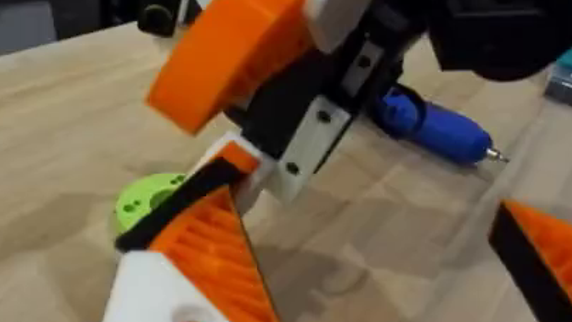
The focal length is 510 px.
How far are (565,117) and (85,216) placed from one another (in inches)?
24.41

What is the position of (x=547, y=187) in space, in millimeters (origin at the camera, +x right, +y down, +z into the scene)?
(274, 28, 555)

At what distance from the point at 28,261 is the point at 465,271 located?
0.338m

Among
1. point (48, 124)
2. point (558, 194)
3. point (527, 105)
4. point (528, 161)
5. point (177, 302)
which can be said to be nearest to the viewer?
point (177, 302)

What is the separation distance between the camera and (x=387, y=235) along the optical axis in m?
0.446

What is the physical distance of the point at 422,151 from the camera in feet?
1.892

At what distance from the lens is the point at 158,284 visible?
138 millimetres

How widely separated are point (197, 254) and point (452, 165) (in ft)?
1.487

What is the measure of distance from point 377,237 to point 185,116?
315 mm

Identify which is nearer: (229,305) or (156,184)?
(229,305)

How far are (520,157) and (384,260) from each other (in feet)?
0.890

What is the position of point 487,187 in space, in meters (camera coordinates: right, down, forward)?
(0.206, 0.027, 0.537)

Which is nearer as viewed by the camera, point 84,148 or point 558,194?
point 84,148

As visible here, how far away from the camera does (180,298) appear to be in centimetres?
13.4

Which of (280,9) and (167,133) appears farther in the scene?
(167,133)

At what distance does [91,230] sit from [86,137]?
0.137 m

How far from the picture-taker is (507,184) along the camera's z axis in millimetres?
548

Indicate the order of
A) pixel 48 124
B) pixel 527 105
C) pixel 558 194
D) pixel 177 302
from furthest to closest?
pixel 527 105 > pixel 558 194 > pixel 48 124 > pixel 177 302

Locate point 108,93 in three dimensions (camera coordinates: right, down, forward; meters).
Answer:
(-0.200, -0.075, 0.575)

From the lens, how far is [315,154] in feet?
0.848

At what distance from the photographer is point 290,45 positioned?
170mm

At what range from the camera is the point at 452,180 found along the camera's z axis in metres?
0.537

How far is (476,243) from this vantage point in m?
0.456
